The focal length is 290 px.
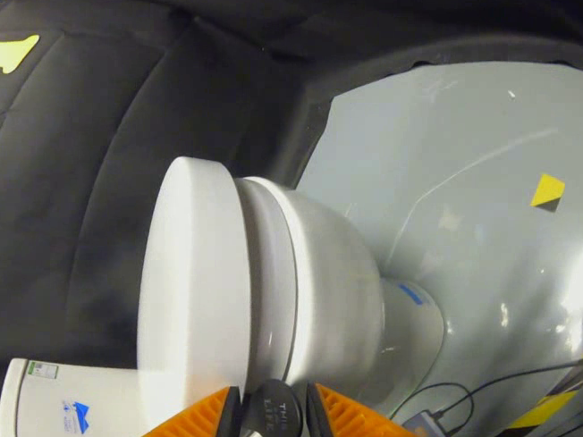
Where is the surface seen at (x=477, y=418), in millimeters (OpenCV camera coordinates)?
(239, 260, 217)

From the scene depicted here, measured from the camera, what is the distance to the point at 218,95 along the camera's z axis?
748mm

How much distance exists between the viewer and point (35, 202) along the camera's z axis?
55.5cm

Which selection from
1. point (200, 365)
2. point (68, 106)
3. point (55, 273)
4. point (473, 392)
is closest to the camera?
point (200, 365)

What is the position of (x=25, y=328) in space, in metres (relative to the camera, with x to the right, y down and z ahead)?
(-0.838, 0.348, 0.568)

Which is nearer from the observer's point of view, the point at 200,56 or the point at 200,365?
the point at 200,365

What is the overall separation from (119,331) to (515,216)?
1037mm

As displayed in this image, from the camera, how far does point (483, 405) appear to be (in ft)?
0.735

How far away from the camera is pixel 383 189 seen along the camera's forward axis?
53.2 cm

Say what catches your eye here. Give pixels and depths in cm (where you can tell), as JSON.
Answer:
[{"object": "tank", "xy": [69, 417], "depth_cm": 23.7}, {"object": "lid", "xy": [193, 289]}, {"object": "dark round disc", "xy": [272, 414]}, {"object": "bowl", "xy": [318, 289]}]

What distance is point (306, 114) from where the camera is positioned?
0.872m

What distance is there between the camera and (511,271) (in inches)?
11.04

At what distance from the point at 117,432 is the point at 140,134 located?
752 millimetres

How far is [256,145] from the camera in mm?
845

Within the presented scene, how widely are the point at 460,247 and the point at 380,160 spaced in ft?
0.902

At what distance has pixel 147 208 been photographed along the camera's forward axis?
72.7cm

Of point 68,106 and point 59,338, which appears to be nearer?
point 68,106

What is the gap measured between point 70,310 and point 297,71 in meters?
1.080
